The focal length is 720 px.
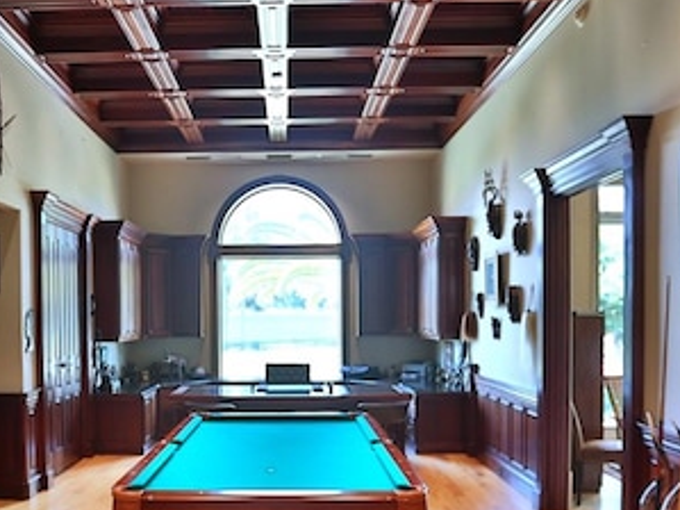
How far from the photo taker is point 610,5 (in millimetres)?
4907

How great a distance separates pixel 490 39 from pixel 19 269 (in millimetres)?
4229

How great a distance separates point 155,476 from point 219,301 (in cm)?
664

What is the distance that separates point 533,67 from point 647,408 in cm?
318

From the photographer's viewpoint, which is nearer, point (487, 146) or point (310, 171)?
point (487, 146)

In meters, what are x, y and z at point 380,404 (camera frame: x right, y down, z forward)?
(0.37, 1.44, 6.89)

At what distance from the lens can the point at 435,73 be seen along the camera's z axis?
7276mm

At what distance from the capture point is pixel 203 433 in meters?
4.45

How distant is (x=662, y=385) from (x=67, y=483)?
483cm

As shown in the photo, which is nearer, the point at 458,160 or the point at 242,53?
the point at 242,53

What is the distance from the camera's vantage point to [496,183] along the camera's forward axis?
23.5 ft

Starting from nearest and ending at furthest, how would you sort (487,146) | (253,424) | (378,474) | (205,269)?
1. (378,474)
2. (253,424)
3. (487,146)
4. (205,269)

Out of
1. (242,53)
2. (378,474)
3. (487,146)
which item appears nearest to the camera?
(378,474)

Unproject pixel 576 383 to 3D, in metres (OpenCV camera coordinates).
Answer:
(2.02, 1.14, 6.46)

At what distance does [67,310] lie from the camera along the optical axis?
22.4ft

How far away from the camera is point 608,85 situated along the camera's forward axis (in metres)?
4.91

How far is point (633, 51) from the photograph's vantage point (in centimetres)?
458

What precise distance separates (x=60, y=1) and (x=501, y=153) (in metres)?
4.08

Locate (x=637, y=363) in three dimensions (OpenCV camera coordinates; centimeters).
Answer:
(165, 62, 422)

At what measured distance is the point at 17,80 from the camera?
18.9 feet

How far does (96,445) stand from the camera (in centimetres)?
750

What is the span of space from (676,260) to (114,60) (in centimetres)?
456

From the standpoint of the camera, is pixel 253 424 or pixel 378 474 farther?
pixel 253 424
